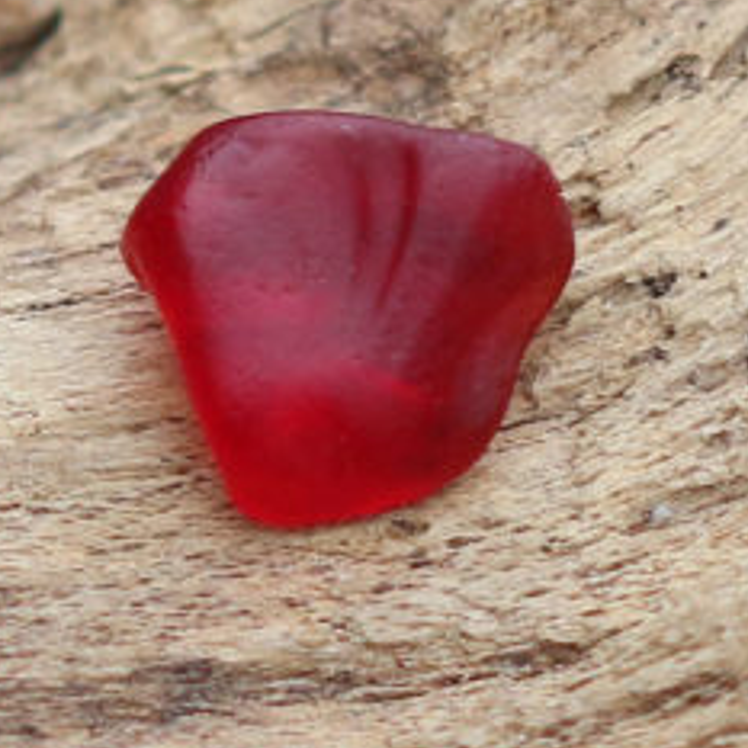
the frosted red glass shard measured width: 1.4 centimetres
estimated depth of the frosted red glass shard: 10.4 centimetres
